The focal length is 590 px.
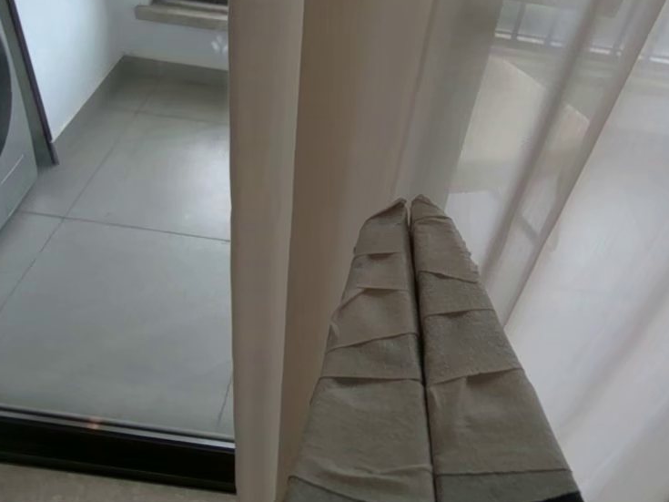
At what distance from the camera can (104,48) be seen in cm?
203.1

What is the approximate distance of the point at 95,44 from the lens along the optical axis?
1.953 metres

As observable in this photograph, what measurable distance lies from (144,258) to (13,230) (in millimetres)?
366

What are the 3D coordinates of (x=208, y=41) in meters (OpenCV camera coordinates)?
(-0.436, -0.731, 2.082)

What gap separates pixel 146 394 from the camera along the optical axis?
4.317 ft

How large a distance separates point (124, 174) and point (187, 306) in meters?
0.551

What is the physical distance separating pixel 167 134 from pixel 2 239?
1.975ft

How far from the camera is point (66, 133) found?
1.860 metres

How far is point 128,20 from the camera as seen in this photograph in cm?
205.6

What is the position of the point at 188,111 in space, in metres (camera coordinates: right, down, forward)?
(-0.497, -0.476, 2.050)

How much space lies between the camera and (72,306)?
1463mm

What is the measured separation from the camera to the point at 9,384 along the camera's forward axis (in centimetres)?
131.2

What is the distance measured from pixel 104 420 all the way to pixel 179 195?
78.0 centimetres

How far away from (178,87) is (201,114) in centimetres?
18.1

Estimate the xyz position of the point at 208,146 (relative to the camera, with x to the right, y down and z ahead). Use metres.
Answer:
(-0.404, -0.336, 1.933)

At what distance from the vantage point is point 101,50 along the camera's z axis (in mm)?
2017

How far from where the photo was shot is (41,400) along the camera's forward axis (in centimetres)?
128.8
